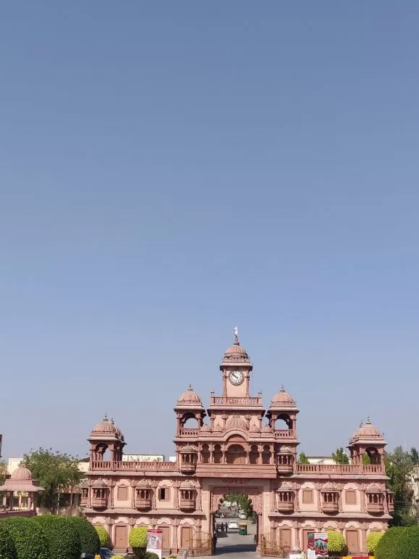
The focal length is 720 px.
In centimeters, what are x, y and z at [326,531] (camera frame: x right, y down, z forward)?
(989, 2123, 6178)

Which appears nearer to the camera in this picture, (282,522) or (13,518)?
(13,518)

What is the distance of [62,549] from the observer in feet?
144

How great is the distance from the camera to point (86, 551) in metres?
51.7

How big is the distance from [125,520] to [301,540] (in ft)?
51.1

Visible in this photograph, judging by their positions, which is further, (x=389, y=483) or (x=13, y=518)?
(x=389, y=483)

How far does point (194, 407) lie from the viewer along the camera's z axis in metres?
68.4

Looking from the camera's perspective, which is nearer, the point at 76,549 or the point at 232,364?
the point at 76,549

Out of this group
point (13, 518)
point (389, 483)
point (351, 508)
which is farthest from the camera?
point (389, 483)

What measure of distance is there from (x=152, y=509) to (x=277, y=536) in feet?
36.3

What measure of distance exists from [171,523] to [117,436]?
9.17 m

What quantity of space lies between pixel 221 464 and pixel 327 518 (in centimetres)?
1013

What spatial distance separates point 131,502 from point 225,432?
10.5m

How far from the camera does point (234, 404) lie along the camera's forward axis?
226ft

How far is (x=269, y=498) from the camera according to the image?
210 ft

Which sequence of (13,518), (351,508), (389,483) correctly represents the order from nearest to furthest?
1. (13,518)
2. (351,508)
3. (389,483)

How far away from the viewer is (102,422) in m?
68.5

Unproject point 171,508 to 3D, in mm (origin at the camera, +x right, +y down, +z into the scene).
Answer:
(-3273, 20234, 64921)

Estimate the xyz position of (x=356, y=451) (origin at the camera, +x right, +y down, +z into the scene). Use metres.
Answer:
(13.52, 15.86, 66.89)

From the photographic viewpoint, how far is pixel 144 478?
65.9 meters

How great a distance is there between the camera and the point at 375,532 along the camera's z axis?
61674 mm

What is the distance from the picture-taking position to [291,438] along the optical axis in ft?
215

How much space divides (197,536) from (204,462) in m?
6.13
